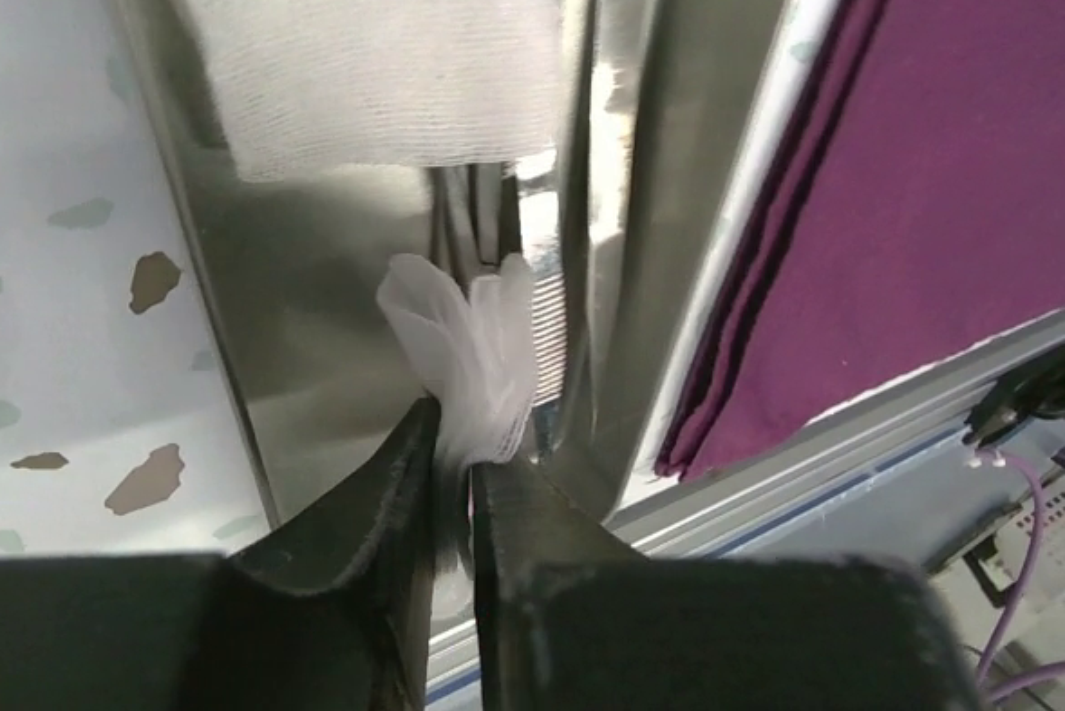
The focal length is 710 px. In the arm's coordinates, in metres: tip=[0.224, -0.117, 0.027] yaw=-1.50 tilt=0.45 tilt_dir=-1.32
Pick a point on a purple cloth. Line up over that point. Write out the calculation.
Purple cloth: at (906, 230)
Spot straight below the gripper: (428, 350)
Gap right in the picture: about 0.163 m
Gap up in the picture: about -0.020 m, after correcting for the viewing angle (in raw pixels, the point is above the landing spot)
Picture right, in the arm's axes = (cos(yaw), sin(yaw)) = (cos(-1.50), sin(-1.50)) = (0.071, -0.997)
Picture up, in the arm's axes = (-sin(yaw), cos(yaw)) = (0.997, 0.071)
Move = gap right * picture right + gap up * picture up = 0.163 * (0.071, -0.997) + (-0.020) * (0.997, 0.071) = (-0.008, -0.164) m
Target = tip + move = (0.224, -0.117) + (-0.008, -0.164) = (0.216, -0.281) m
Distance to move = sqrt((-0.008)^2 + (-0.164)^2) = 0.164 m
Lined up before the move (within 0.02 m)? 0.164 >= 0.02, so no
